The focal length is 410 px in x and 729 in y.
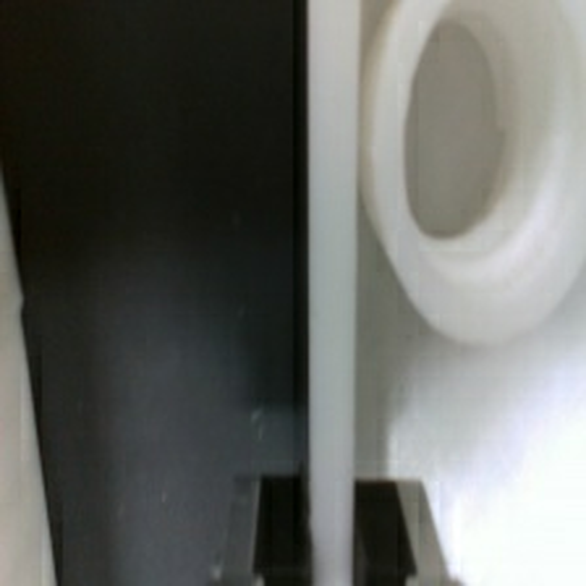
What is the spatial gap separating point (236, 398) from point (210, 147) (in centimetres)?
3.5

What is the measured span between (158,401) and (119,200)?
0.029 metres

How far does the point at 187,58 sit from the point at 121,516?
68 millimetres

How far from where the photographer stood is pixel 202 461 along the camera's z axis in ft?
0.348

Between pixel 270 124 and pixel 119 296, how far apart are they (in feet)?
0.143

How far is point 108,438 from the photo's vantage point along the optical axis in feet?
0.345

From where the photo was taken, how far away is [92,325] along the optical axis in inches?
3.98

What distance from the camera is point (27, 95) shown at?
0.093m

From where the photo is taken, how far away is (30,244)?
0.322 feet

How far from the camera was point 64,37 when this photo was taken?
0.092 meters

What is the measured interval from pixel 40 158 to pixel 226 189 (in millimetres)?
43

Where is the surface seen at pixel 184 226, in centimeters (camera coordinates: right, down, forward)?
(-2.7, -0.8, 9.7)

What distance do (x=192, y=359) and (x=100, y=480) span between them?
31mm

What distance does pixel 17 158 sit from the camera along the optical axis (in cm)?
9.5

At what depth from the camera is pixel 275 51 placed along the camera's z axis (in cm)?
9.2

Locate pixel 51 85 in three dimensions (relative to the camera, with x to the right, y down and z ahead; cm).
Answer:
(-5.5, -2.6, 9.3)

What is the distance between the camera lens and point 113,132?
3.72 inches

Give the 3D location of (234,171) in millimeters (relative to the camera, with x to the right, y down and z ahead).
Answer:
(-15, -15, 96)
